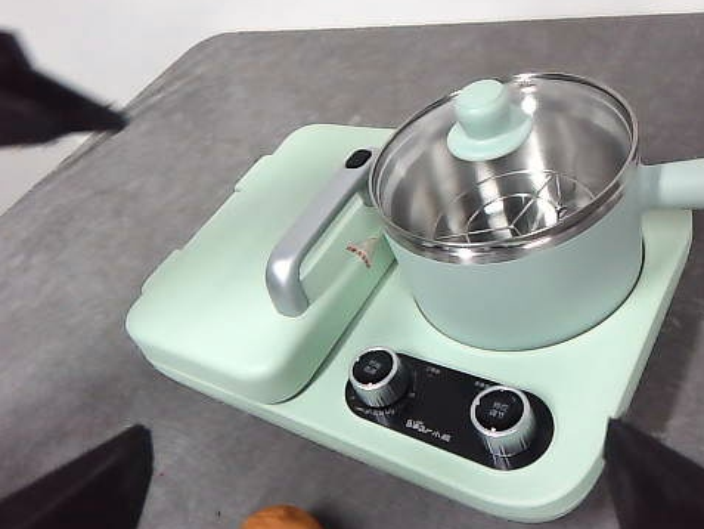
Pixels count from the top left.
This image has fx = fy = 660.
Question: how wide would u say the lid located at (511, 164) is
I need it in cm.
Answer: 9.9

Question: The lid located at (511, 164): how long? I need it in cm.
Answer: 15.2

